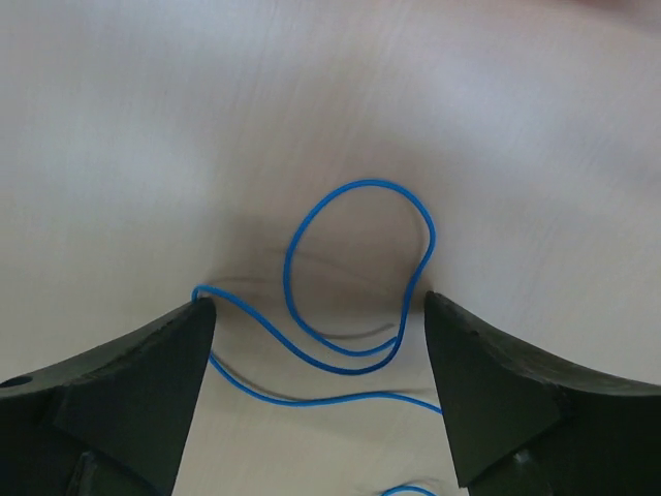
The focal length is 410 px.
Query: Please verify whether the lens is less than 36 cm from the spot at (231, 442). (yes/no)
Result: Yes.
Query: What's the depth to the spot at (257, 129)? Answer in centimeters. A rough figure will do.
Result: I'd estimate 13 cm.
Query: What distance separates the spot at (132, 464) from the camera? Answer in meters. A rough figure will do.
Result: 0.09 m, roughly.
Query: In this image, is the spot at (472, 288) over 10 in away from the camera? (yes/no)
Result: No.
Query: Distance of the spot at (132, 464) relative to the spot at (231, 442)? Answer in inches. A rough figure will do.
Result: Roughly 4 in.
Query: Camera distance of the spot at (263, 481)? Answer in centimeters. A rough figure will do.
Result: About 20 cm.
